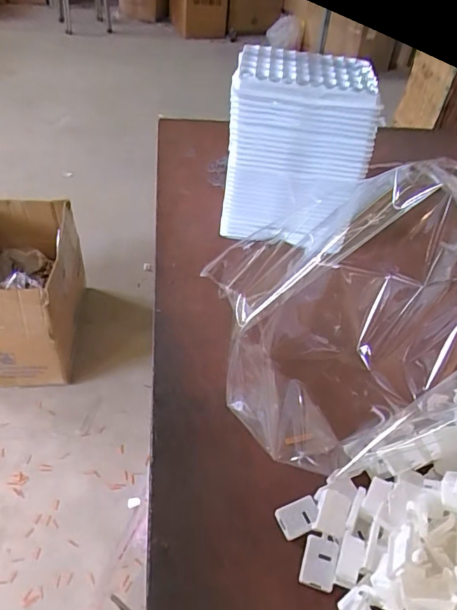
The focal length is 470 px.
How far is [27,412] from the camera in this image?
3.736ft

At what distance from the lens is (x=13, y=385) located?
46.53 inches

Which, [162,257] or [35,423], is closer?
[162,257]

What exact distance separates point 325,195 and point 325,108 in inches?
3.43

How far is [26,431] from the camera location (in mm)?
1100

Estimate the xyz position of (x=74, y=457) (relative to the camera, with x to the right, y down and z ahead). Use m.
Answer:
(-0.348, 0.345, 1.067)

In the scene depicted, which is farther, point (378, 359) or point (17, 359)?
point (17, 359)

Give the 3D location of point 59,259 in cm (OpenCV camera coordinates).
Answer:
(-42.1, -11.5, 117.8)

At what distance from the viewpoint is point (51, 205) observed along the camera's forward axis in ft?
4.017

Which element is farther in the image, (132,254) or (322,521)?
(132,254)

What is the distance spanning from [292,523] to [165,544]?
80 mm

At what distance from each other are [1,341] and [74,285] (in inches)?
9.51

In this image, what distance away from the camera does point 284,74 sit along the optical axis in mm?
398

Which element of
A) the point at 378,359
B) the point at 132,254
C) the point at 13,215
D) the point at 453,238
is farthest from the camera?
the point at 132,254

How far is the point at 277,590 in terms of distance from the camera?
275 millimetres

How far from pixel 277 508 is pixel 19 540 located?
2.793 ft

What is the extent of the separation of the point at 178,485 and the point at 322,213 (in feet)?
0.969

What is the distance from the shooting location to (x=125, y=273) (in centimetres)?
152.1

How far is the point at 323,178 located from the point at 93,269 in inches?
48.92

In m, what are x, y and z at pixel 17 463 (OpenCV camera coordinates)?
(-0.468, 0.352, 1.045)

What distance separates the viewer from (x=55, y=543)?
95.3 centimetres

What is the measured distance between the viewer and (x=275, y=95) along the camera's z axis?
40.7 cm

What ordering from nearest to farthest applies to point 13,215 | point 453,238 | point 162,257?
point 453,238, point 162,257, point 13,215
